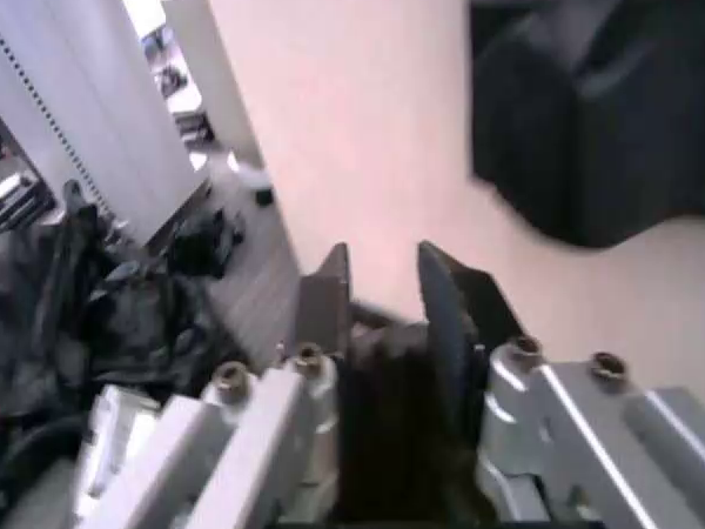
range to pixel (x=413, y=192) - 555 mm.
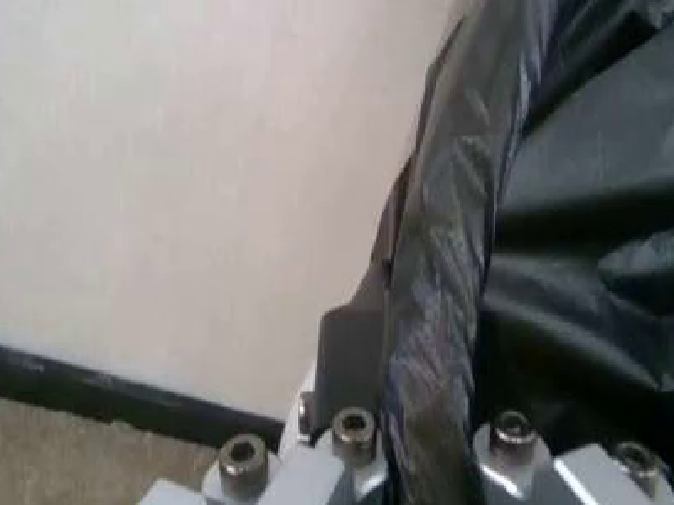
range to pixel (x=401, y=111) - 396 mm.
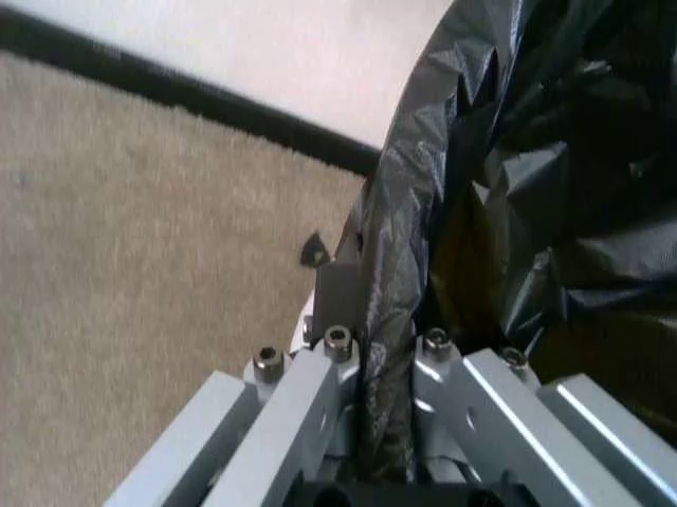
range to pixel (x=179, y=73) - 473 mm.
